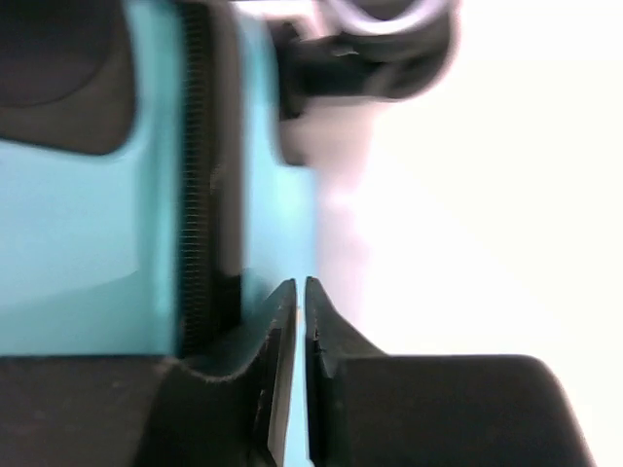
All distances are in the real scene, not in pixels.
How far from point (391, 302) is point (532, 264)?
0.246 ft

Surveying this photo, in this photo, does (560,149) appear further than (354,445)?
Yes

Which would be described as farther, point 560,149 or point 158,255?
point 560,149

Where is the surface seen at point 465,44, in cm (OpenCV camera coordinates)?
(7.8, -9.8, 19.5)

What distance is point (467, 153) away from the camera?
19.9cm

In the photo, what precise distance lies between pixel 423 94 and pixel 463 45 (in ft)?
0.100

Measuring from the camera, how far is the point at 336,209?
0.220 metres

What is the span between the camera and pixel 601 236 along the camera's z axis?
18.6cm

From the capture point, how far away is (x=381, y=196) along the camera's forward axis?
0.214 m

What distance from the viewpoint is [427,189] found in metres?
0.207

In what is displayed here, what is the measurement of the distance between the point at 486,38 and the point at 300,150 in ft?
0.366

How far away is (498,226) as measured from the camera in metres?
0.199

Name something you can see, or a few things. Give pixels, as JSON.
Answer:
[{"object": "black zipper band", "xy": [200, 195]}, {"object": "teal shell", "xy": [89, 234]}]

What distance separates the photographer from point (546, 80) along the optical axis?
18.6cm

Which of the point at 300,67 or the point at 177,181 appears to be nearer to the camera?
the point at 177,181

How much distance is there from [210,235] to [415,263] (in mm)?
121

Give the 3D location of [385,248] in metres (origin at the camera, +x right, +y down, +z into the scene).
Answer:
(0.040, 0.007, 0.215)

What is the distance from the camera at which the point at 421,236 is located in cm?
21.0
